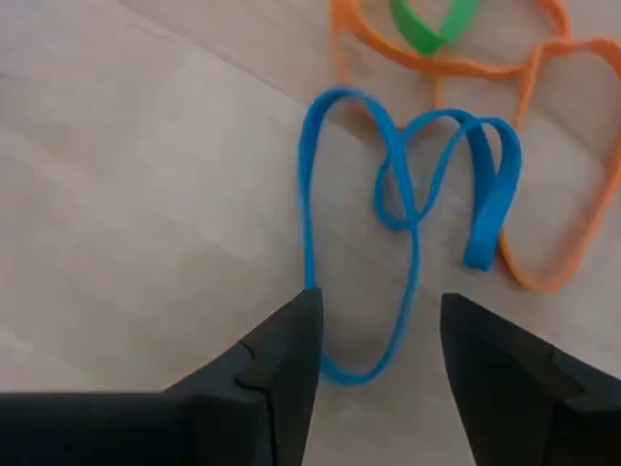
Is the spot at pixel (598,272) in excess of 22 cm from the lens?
No.
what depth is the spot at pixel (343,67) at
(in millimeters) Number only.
121
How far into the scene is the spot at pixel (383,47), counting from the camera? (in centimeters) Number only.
12
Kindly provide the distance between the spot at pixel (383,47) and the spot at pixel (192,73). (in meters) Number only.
0.06
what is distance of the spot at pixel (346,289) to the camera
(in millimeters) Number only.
115
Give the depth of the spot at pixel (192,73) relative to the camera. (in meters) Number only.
0.12
